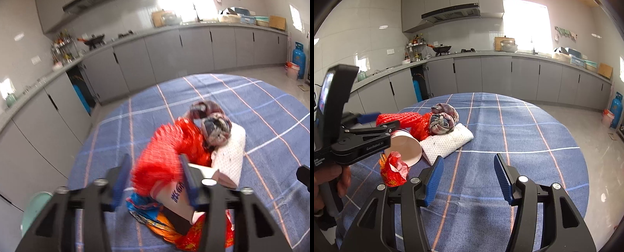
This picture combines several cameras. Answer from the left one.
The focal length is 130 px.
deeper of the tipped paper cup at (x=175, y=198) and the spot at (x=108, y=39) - the spot at (x=108, y=39)
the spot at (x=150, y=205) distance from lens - 12.8 centimetres
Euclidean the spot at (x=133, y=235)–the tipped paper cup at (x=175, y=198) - 8.7 centimetres
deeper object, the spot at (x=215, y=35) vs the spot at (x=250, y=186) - the spot at (x=215, y=35)
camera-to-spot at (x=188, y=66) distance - 158.5 centimetres
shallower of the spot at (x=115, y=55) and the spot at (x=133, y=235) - the spot at (x=133, y=235)
